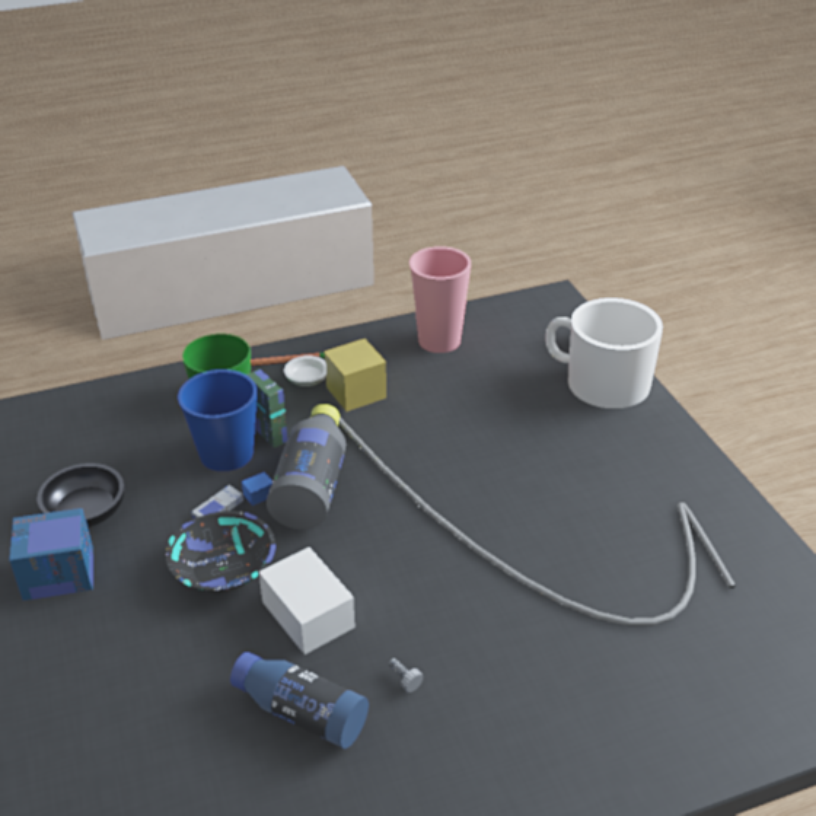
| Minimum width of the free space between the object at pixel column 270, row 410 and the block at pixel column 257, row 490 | 5.9 centimeters |
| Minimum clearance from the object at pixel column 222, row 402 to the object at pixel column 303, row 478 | 3.9 centimeters |
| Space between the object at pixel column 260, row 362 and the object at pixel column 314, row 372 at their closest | 0.6 centimeters |
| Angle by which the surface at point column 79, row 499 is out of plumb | 90 deg |
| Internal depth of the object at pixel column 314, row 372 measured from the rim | 0.9 centimeters |
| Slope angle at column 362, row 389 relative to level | 90 deg |
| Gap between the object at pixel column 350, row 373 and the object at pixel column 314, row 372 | 0.6 centimeters |
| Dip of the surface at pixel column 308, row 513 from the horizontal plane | 90 deg |
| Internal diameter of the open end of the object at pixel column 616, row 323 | 9.0 centimeters |
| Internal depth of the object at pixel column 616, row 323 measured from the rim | 8.1 centimeters |
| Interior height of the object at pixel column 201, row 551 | 2.3 centimeters |
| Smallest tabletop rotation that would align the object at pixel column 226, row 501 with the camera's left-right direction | 50 deg |
